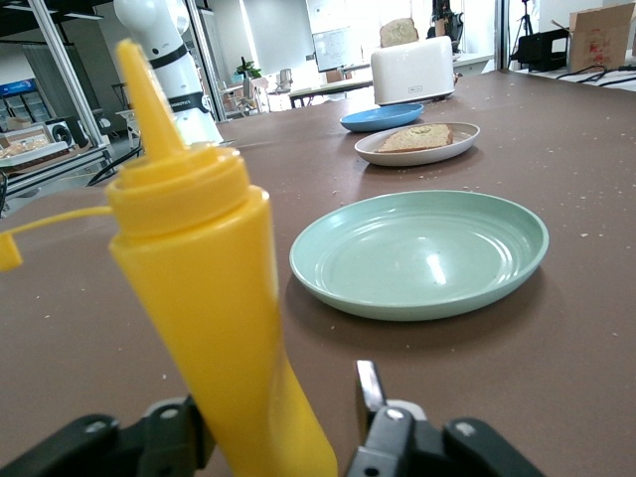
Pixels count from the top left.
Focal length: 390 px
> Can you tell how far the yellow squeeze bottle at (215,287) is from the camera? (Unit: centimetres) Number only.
7.6
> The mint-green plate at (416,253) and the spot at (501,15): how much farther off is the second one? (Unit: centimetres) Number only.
109.5
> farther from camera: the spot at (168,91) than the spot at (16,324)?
yes
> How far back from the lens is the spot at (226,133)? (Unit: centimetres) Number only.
130.1
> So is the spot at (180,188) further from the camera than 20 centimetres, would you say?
no
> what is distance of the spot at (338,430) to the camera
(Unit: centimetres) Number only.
19.1
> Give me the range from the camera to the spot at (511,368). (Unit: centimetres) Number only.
20.7
